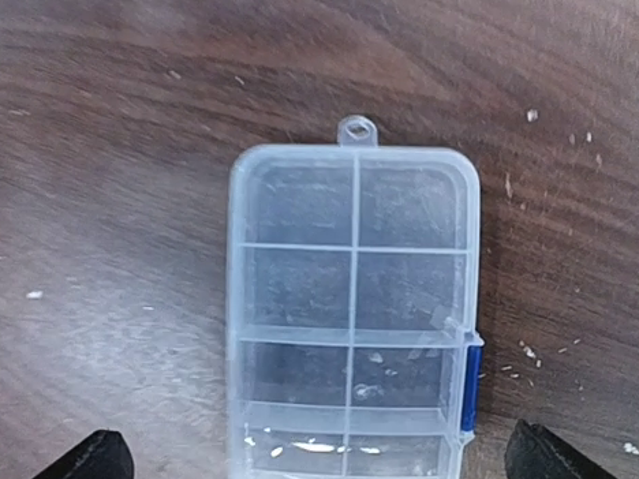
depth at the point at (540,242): 13.4 centimeters
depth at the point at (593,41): 13.2 centimeters
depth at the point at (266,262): 14.0 centimeters
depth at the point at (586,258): 13.3 centimeters
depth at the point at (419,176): 13.7 centimeters
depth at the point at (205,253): 14.2 centimeters
